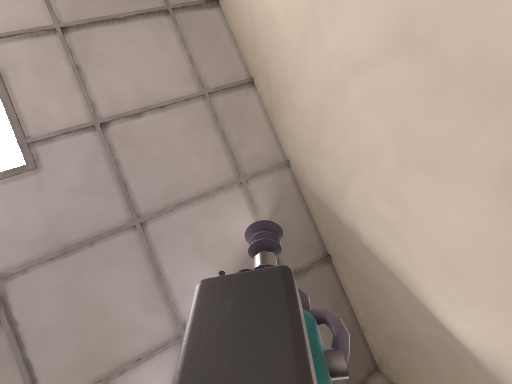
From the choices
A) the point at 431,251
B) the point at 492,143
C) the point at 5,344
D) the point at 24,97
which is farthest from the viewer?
the point at 24,97

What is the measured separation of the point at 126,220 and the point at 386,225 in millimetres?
1685

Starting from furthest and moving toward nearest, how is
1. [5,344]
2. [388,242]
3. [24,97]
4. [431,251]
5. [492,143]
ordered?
1. [24,97]
2. [5,344]
3. [388,242]
4. [431,251]
5. [492,143]

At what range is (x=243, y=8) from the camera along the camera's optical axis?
1529 millimetres

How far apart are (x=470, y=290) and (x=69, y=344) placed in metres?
2.22

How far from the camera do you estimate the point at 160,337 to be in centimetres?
146.3

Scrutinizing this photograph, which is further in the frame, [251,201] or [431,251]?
[251,201]

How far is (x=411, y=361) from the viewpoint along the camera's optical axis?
4.291 ft

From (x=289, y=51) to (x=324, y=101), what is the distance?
1.327 feet

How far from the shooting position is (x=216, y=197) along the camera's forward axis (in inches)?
65.33

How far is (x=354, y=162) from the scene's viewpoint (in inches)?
43.18

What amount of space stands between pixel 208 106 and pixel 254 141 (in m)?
0.48

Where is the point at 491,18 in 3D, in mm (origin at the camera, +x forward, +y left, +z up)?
(498, -571, 420)

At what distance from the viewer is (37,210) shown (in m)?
1.41

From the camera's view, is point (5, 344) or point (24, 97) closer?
point (5, 344)

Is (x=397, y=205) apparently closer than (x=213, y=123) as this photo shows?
Yes

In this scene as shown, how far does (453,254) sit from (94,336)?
208.1 cm

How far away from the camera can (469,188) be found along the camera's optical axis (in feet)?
2.20

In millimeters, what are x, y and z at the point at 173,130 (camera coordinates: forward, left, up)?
(1654, 664, 495)

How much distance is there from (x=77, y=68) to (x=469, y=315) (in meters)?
2.75

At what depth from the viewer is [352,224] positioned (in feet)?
4.34

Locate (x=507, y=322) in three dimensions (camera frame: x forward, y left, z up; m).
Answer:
(0.720, -0.881, -0.457)

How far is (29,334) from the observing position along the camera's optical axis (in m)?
1.32
